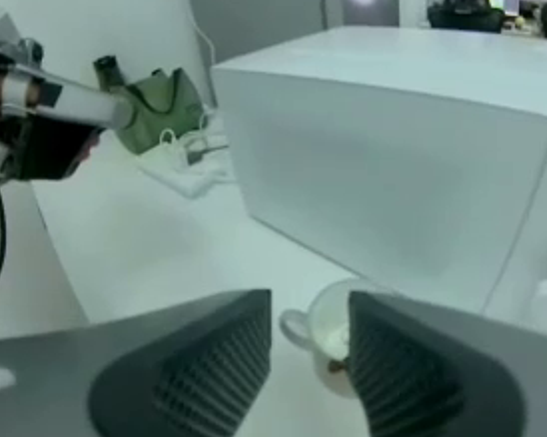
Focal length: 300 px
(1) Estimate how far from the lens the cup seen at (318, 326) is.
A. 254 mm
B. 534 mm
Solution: A.
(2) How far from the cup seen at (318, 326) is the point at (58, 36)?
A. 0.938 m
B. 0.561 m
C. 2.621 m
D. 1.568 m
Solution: A.
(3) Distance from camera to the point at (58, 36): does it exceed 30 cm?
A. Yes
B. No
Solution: A.
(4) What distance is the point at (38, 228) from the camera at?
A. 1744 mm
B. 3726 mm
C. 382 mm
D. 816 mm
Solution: D.
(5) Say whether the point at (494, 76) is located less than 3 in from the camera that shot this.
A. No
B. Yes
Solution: A.
